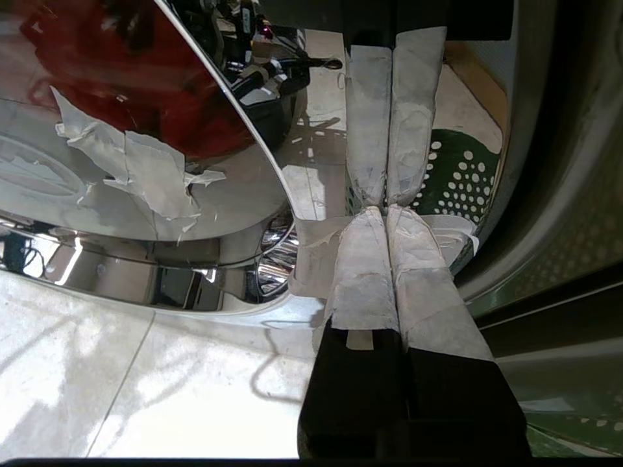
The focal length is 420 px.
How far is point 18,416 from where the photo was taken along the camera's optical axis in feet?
2.179

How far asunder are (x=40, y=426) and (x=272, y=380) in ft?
1.128

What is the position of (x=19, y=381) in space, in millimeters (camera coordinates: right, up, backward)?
(-445, -227, -681)

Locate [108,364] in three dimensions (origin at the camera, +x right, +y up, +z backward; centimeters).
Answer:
(-32.0, -20.8, -69.4)

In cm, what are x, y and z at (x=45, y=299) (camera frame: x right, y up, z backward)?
(-43.4, -10.9, -72.6)

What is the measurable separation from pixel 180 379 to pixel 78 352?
167 mm

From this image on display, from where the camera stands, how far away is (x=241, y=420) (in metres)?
0.671

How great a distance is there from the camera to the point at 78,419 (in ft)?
2.181

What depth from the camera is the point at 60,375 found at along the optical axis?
68.6 centimetres

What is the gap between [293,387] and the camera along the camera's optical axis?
2.266ft

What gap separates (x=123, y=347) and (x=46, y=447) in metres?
0.167

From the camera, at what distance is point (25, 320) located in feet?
2.345

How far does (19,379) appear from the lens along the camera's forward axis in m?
0.683

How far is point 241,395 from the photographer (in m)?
0.685

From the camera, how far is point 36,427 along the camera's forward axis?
0.660 m

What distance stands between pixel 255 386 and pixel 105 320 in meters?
0.269

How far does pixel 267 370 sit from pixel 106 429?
25.0 cm
